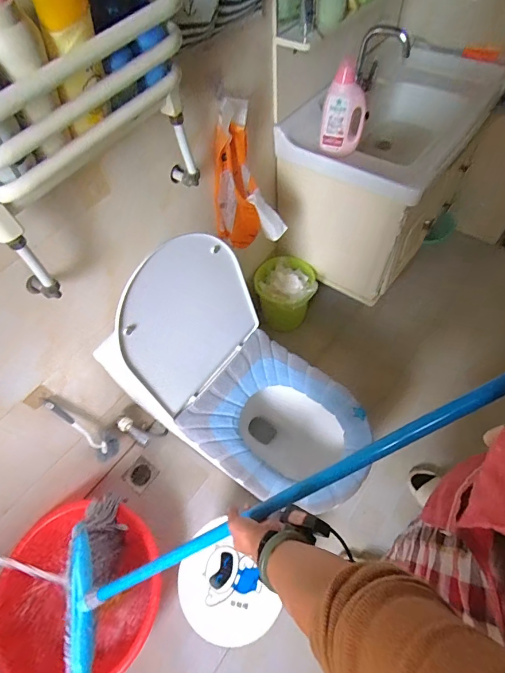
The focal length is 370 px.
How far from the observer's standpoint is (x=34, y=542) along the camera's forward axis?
100.1 centimetres

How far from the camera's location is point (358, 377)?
79.11 inches

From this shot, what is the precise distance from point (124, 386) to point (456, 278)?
1.641m

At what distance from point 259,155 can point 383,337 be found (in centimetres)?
111.8

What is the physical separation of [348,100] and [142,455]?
4.455 feet

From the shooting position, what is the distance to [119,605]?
1126mm

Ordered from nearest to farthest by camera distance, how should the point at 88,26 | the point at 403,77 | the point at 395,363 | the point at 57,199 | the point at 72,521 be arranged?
the point at 88,26 → the point at 57,199 → the point at 72,521 → the point at 403,77 → the point at 395,363

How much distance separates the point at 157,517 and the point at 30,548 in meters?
0.441

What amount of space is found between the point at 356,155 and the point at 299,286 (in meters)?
0.488

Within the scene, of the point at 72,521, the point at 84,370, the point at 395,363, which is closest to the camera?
the point at 84,370

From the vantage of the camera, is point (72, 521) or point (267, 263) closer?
point (72, 521)

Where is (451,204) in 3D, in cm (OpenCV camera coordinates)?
(93.3, -61.8, 172.0)

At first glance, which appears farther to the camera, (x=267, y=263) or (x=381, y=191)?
(x=267, y=263)

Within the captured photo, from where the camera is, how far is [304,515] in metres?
0.509

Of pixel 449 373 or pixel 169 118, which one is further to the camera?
pixel 449 373

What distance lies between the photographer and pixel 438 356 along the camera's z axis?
191.6cm

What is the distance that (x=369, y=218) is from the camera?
3.969ft

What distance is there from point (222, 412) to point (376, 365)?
1.214 m

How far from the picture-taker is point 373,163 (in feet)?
3.859

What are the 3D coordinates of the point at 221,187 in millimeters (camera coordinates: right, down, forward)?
(-88, -422, 1035)

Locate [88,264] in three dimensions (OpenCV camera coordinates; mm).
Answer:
(-368, -161, 821)

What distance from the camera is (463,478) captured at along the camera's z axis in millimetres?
444

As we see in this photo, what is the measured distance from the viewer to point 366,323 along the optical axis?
1.810m
